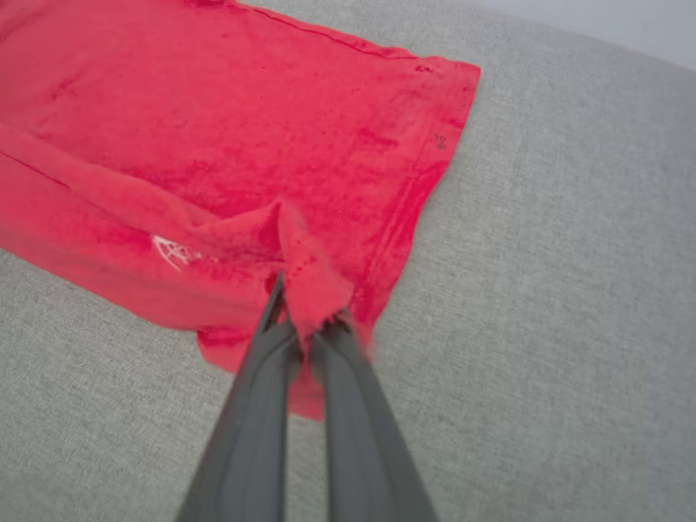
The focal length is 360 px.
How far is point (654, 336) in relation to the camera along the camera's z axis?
0.665ft

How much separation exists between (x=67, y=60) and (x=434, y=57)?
0.869ft

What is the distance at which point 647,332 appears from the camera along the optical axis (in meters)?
0.20

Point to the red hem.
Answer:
[309, 279]

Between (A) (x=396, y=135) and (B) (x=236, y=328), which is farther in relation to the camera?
(A) (x=396, y=135)

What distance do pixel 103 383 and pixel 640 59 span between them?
0.45 m

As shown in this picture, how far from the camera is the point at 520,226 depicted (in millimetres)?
216

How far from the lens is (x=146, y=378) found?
0.17m

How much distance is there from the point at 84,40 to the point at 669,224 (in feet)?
1.36

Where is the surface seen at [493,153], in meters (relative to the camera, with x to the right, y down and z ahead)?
(0.090, -0.068, 0.234)

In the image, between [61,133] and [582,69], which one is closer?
[61,133]

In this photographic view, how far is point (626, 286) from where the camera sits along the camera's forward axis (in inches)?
8.33

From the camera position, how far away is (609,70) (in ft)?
0.96

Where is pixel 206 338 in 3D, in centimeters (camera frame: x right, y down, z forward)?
(-7.1, 3.9, 17.0)

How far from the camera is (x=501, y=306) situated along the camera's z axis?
0.646 feet

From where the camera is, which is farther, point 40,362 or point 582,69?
point 582,69

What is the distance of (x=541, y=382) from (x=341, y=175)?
0.15m

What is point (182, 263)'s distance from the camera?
158mm
